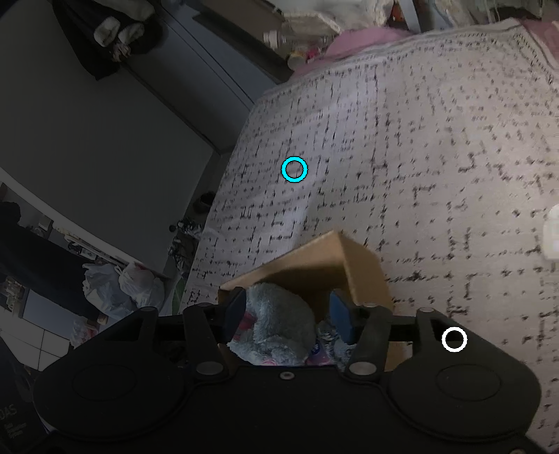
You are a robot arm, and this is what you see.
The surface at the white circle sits seven centimetres from the camera.
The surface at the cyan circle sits forty-three centimetres from the camera.
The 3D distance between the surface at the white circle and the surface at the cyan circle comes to thirty-nine centimetres.
